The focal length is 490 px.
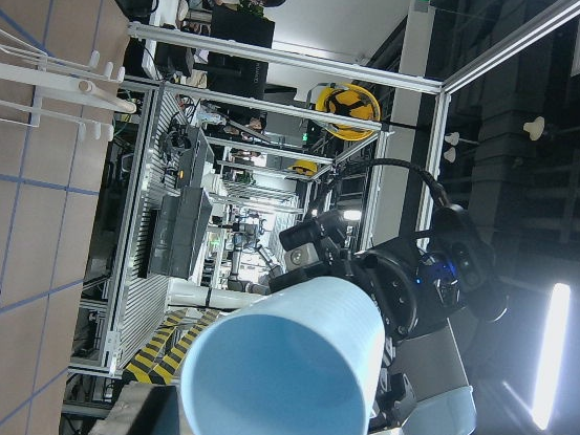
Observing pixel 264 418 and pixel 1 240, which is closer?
pixel 264 418

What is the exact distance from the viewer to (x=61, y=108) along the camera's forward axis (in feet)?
3.306

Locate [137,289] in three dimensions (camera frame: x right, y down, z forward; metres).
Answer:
(-0.665, 0.317, 2.122)

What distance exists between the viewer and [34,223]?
974mm

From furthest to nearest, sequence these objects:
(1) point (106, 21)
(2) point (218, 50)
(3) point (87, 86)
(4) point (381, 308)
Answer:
(2) point (218, 50) → (1) point (106, 21) → (3) point (87, 86) → (4) point (381, 308)

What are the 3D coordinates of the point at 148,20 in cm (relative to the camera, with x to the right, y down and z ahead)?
(-45.4, -63.3, 155.0)

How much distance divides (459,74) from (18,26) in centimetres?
102.3

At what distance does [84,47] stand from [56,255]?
0.474 meters

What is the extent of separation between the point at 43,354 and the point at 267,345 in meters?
1.128

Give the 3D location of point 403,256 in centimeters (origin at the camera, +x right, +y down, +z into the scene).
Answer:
(8.8, 3.0, 37.7)

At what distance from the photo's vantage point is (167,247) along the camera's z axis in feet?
7.235

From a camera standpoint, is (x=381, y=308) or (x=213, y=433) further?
(x=381, y=308)

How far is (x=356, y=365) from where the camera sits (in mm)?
175

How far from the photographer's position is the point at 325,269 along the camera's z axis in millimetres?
312

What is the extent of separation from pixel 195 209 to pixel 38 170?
1.269 meters

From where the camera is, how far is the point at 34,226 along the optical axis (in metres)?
0.976

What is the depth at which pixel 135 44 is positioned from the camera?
170.0 cm

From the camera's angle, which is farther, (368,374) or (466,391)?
(466,391)

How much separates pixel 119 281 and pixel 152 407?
1.848 m

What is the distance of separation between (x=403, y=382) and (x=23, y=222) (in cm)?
80.6

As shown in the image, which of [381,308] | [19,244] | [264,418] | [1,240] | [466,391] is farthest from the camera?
[19,244]

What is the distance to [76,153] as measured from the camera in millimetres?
1132

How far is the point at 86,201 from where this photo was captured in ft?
4.145
